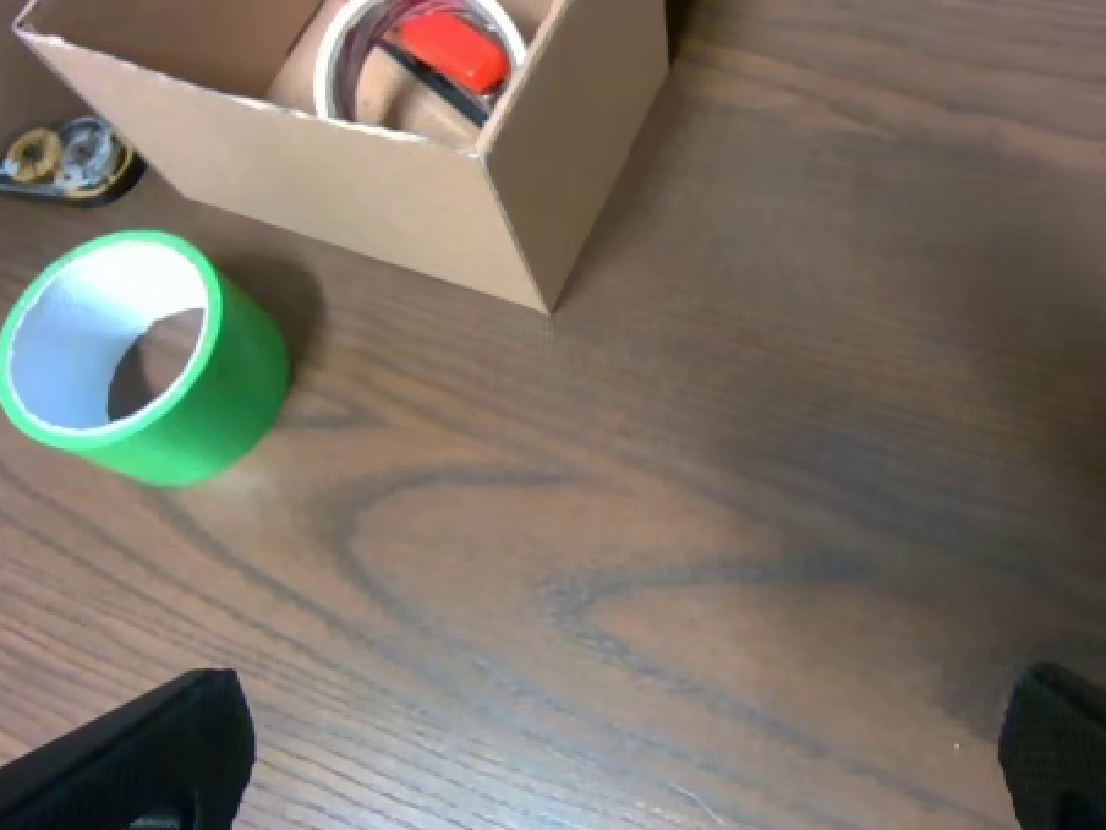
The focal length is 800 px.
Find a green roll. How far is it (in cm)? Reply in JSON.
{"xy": [135, 277], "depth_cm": 31.6}
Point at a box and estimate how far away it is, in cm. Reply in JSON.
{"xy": [473, 211], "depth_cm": 26.1}
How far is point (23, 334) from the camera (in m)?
0.29
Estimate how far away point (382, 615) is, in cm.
29.0
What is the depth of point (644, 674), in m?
0.27
